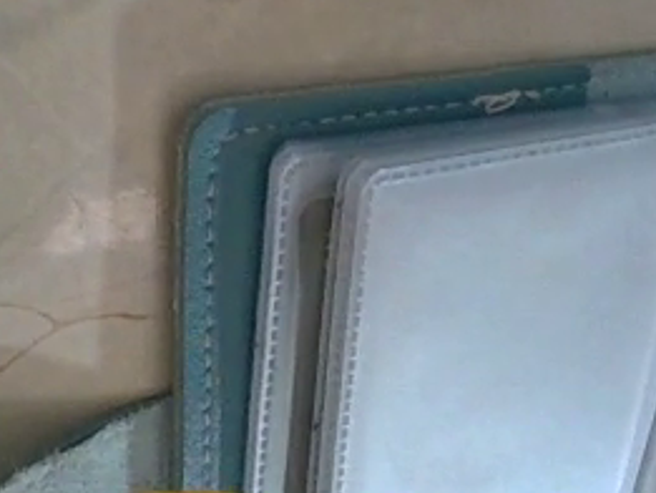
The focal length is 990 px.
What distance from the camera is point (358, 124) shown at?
120 mm

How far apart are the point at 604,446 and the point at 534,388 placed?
2.2 centimetres

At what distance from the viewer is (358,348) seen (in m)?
0.123

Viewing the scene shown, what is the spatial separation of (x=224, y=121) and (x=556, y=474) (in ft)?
0.258

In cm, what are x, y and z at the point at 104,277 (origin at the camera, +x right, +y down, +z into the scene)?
(-2.7, 0.4, 11.8)

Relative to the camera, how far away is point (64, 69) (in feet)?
0.340

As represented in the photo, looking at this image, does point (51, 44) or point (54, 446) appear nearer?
point (51, 44)

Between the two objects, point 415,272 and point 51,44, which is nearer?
point 51,44

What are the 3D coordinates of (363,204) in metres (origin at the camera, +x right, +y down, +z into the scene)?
(0.004, -0.005, 0.114)

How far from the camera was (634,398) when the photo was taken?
157 mm

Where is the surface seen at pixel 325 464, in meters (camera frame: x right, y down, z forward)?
(-0.001, 0.028, 0.131)

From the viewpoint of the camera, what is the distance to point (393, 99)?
0.122 meters

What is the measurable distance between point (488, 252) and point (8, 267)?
5.9cm

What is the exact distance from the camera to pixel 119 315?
0.399 feet

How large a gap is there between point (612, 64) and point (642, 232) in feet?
0.076

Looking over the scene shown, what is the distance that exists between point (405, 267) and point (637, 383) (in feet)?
0.173

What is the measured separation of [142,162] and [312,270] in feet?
0.079

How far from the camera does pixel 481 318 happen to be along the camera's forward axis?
132 millimetres

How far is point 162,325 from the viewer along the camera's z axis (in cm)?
12.5

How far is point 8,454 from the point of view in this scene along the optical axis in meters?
0.123
